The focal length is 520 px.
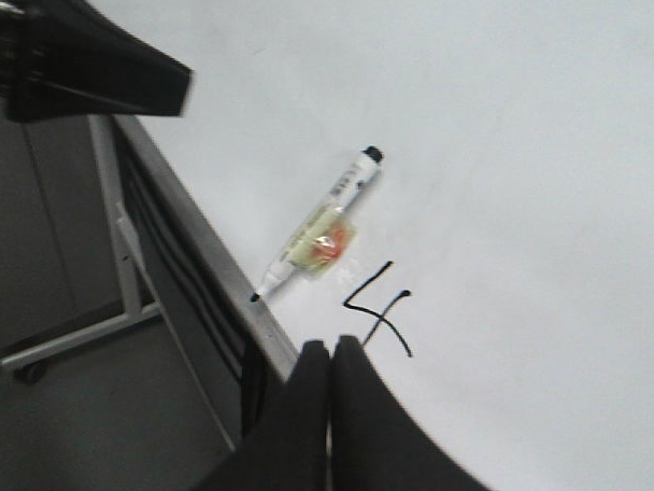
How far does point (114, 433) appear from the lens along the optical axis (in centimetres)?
120.0

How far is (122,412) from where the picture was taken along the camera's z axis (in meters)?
1.236

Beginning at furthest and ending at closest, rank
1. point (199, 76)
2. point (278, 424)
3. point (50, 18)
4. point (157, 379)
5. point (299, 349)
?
point (157, 379) → point (199, 76) → point (299, 349) → point (50, 18) → point (278, 424)

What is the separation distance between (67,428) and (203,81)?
3.313 ft

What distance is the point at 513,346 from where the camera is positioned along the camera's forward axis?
11.18 inches

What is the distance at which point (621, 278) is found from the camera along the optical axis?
0.267 metres

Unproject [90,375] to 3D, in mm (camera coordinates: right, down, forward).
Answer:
(-567, 311, 1295)

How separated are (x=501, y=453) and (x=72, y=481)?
1.108 metres

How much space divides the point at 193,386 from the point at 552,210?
1158 millimetres

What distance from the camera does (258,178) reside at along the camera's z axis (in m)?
0.422

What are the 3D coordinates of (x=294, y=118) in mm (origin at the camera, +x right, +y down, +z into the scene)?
(-26, -102, 422)

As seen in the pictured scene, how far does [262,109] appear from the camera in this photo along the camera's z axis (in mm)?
444

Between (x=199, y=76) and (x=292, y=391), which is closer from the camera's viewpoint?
(x=292, y=391)

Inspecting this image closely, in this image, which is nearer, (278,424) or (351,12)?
(278,424)

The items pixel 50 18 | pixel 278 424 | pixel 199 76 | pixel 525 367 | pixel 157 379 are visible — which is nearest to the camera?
pixel 278 424

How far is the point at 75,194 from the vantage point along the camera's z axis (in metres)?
1.046

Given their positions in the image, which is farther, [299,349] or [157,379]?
[157,379]

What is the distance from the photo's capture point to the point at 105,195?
1042 millimetres

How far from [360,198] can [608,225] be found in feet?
0.503

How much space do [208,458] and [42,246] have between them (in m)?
0.571

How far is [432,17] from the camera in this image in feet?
1.240

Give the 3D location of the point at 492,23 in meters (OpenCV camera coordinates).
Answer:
(0.110, -0.149, 0.350)

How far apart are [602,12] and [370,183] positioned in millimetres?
174
